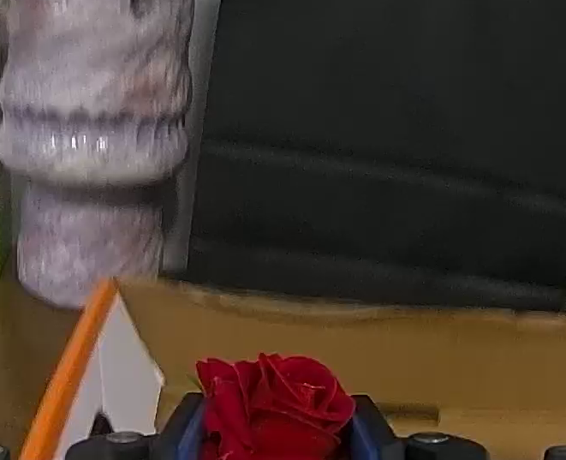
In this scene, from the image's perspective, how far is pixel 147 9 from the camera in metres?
0.368

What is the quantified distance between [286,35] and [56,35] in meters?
0.139

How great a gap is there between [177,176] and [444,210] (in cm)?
19.0

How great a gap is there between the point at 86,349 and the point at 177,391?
0.096 metres

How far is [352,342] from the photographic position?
34.6 centimetres

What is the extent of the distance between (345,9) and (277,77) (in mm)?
58

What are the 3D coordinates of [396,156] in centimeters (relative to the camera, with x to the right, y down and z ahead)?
(7.1, -4.6, 39.5)

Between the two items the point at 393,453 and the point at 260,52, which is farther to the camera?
the point at 260,52

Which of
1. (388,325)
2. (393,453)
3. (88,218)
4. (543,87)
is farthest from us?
(88,218)

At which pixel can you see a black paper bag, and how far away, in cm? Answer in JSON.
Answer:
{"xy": [413, 63], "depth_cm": 37.7}

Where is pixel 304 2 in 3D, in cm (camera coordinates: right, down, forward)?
(1.3, -13.6, 36.7)

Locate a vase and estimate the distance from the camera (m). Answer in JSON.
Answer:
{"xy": [97, 124], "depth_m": 0.379}

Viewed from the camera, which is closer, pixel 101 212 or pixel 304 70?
pixel 304 70

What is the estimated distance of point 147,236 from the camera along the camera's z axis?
447mm

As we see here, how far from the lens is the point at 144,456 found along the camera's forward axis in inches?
4.12

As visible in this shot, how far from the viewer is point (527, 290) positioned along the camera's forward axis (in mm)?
415

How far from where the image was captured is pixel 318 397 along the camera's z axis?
141 mm

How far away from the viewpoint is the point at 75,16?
0.353 m

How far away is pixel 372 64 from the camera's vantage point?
0.378m

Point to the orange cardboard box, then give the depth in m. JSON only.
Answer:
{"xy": [79, 364], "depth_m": 0.250}
